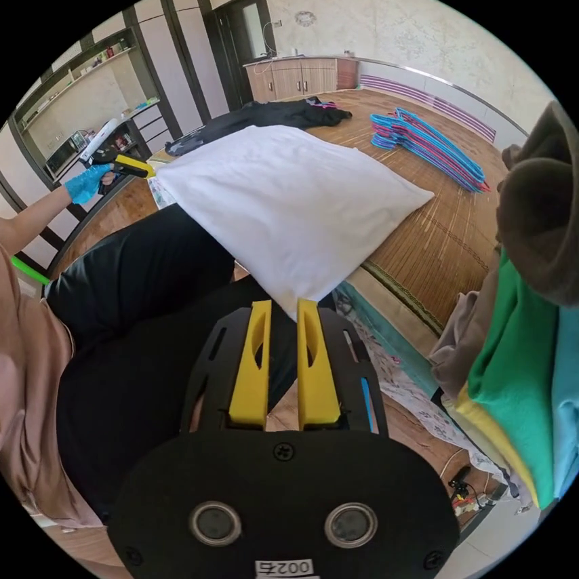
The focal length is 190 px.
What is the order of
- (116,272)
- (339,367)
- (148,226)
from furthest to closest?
(148,226)
(116,272)
(339,367)

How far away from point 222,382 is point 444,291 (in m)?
0.293

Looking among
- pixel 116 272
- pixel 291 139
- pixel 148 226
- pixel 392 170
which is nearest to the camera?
pixel 116 272

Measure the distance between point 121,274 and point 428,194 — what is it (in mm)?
559

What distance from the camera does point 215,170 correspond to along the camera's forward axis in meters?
0.343

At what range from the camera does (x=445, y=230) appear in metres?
0.267

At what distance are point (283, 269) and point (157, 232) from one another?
0.219m

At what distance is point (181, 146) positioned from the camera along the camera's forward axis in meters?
0.534

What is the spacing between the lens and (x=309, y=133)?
0.446m

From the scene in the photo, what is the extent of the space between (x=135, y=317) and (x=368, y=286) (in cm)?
33.3

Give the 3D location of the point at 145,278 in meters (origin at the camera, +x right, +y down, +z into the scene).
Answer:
(-0.216, -0.020, 0.237)

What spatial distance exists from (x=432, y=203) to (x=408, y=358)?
0.308 meters

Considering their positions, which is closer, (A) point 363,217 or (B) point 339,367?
(B) point 339,367

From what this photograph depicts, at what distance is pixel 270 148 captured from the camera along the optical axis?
382mm

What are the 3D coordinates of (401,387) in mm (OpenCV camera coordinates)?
(216, 182, 297)

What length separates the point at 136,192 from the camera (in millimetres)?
1576

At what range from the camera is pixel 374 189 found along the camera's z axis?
11.31 inches

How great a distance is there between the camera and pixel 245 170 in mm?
338

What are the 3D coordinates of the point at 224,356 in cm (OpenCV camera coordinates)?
(-2.8, 2.8, 7.5)

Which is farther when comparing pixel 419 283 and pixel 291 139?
pixel 291 139

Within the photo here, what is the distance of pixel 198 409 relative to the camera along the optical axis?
5.6 cm

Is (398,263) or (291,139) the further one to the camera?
(291,139)

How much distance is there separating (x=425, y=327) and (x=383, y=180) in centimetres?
27.3
